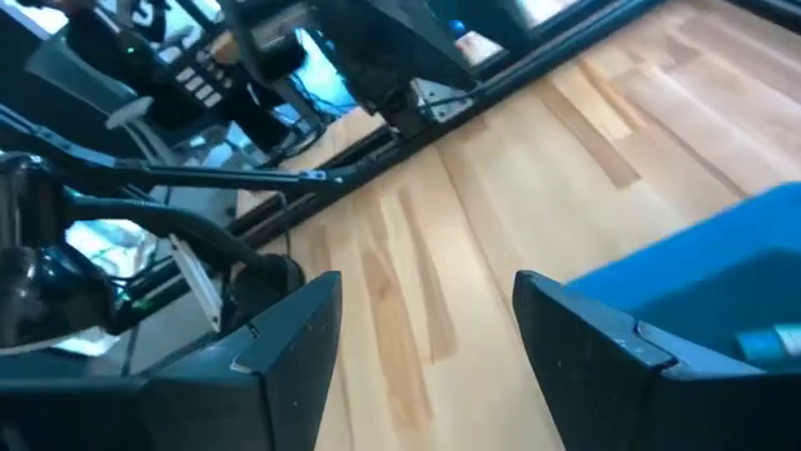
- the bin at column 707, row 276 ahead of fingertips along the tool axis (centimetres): 18.4
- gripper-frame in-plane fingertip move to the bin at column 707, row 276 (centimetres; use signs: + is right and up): +22.8, -9.2
